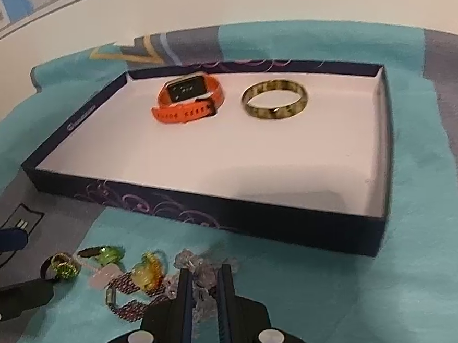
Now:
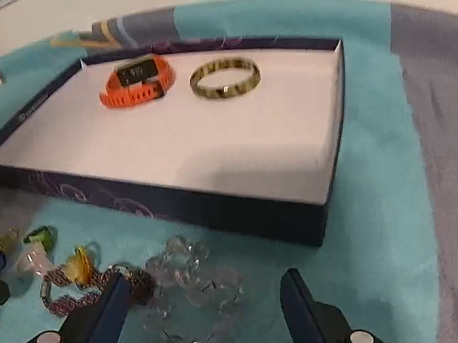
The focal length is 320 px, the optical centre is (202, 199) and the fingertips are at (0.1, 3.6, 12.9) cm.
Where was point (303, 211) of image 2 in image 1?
[361, 224]
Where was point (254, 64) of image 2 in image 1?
[301, 87]
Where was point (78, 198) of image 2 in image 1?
[140, 208]
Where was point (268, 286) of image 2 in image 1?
[329, 293]
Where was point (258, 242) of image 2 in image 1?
[320, 252]
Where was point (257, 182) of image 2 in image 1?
[316, 197]
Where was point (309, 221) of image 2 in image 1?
[366, 234]
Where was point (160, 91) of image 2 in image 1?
[213, 108]
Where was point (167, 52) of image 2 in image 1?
[217, 71]
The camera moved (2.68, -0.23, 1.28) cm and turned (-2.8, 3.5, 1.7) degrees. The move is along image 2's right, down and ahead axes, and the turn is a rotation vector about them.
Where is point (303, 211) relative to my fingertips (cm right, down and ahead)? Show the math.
Match in image 1: (361, 224)
Lens distortion: too large to triangulate
Estimated depth ~ 13.0 cm
Right of the camera ~ 4.3 cm
Down from the camera ~ 0.5 cm
Offset = (right, down, depth) - fingertips = (4.3, 0.5, 13.0) - (0.1, 3.6, 12.9) = (4.2, -3.1, 0.1) cm
Between the fingers? no
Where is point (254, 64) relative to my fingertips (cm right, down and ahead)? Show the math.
Match in image 1: (301, 87)
Lens distortion: too large to triangulate
Estimated depth ~ 25.9 cm
Right of the camera ~ 4.5 cm
Down from the camera ~ -11.7 cm
Offset = (right, down, depth) - fingertips = (4.5, -11.7, 25.9) - (0.1, 3.6, 12.9) = (4.4, -15.3, 13.0) cm
Between the fingers? no
